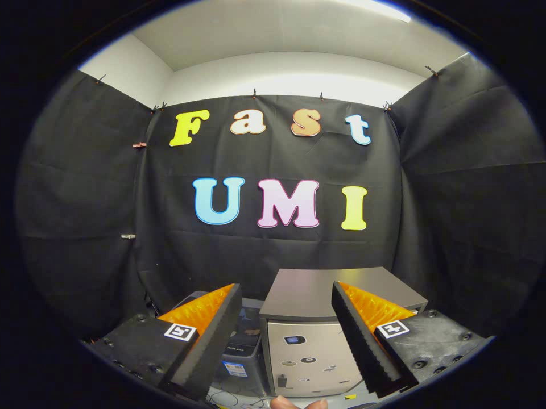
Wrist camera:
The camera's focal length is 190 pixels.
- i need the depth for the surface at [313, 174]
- Approximately 42.3 in.
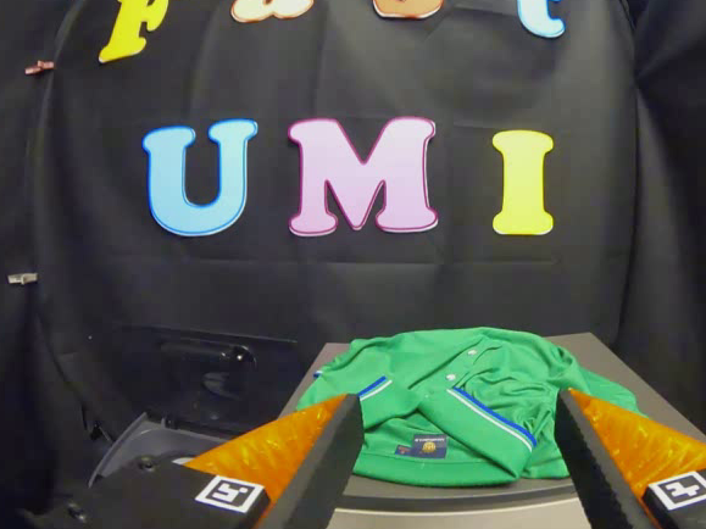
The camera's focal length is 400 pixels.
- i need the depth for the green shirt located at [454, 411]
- Approximately 11.6 in.
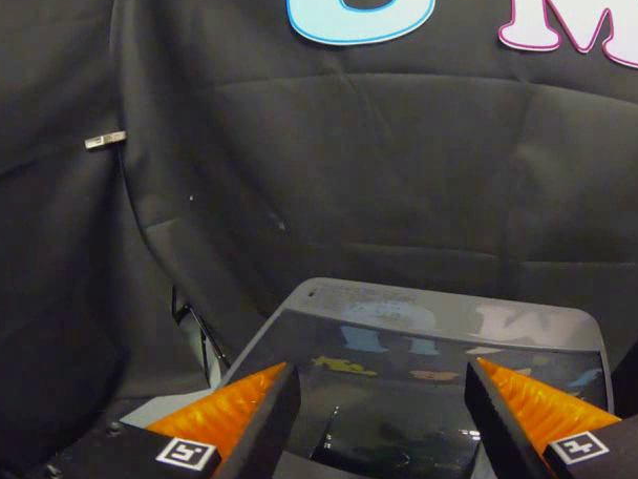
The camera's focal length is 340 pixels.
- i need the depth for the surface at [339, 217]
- Approximately 26.8 in.
